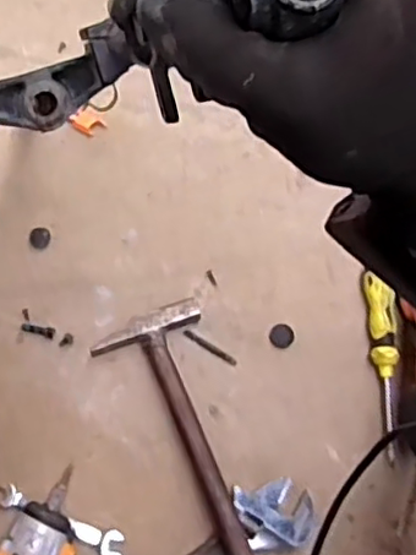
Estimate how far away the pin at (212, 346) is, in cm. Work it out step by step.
Opposite edges: (184, 330), (236, 364)
Physical span ~ 6.7 cm
Apparent span = sqrt((236 - 184)**2 + (364 - 330)**2) = 62 px
Focal length ~ 720 px
Depth = focal length * physical span / apparent span = 720 * 6.7 / 62 = 77.8 cm
